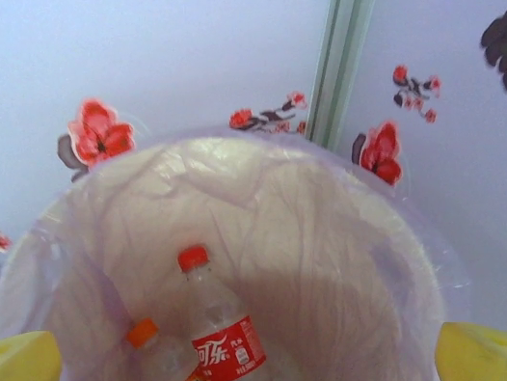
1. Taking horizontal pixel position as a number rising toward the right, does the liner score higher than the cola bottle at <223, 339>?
yes
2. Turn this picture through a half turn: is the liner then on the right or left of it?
left
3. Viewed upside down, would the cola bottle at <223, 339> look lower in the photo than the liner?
no
